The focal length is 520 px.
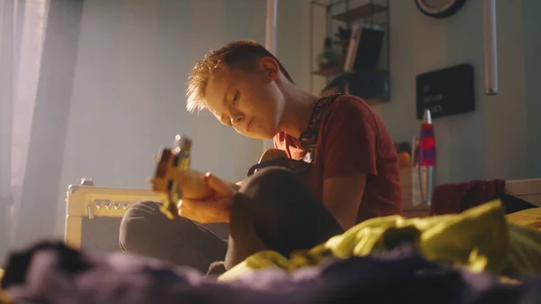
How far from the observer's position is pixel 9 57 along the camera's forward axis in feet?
5.67

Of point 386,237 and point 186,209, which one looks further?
point 186,209

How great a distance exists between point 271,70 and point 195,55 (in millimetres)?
1277

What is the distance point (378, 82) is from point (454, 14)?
1.28 ft

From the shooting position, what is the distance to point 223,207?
584mm

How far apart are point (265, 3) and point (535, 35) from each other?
112 cm

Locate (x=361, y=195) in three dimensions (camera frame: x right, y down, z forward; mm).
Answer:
(134, 64, 772)

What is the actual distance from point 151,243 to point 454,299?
57 centimetres

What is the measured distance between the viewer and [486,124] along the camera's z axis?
6.04 ft

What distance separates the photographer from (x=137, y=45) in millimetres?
2018

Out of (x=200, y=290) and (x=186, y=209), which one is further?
(x=186, y=209)

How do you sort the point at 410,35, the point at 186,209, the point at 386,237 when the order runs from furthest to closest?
the point at 410,35, the point at 186,209, the point at 386,237

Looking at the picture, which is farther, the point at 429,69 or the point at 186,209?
the point at 429,69

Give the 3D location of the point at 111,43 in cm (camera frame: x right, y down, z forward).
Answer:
(-60, -41, 196)

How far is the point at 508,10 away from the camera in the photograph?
5.93 ft

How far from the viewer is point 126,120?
1961mm

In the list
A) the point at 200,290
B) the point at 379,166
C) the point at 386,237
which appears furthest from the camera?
the point at 379,166

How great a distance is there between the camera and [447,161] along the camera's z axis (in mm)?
1958

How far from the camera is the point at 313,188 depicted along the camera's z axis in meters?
0.82

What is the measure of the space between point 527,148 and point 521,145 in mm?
19

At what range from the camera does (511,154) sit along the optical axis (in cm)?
178

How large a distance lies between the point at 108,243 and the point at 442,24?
4.89ft

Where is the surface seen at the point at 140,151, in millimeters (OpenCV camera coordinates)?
(-496, -3, 1982)
